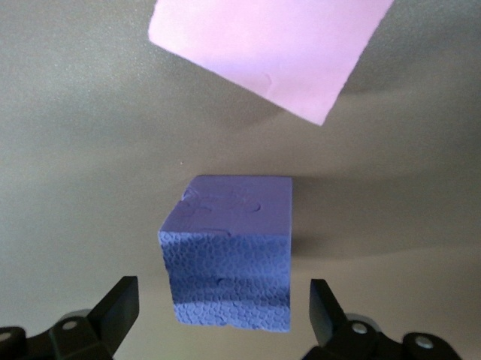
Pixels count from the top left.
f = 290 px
What does the purple block at pixel (229, 251) measure across? I need it in inches. -> 2.2 in
Which is the more distant of the purple block at pixel (229, 251) and the pink block at pixel (262, 53)? -> The purple block
Okay, and how long is the purple block at pixel (229, 251)? I need it in inches. -> 3.1 in
